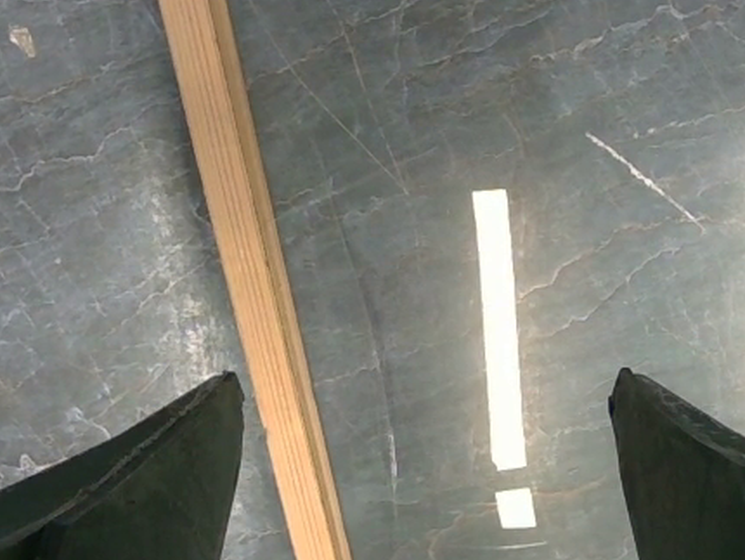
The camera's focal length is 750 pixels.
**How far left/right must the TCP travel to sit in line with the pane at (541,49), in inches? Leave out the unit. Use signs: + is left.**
-1.6

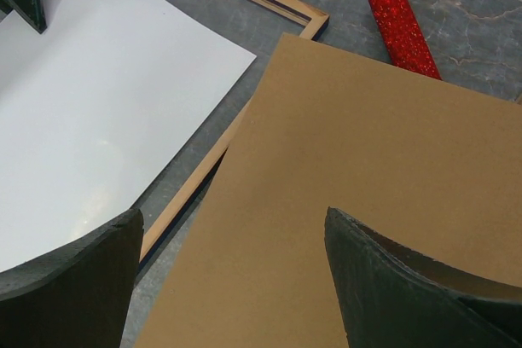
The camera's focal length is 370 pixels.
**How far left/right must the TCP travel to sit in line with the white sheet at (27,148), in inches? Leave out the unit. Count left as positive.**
10.7

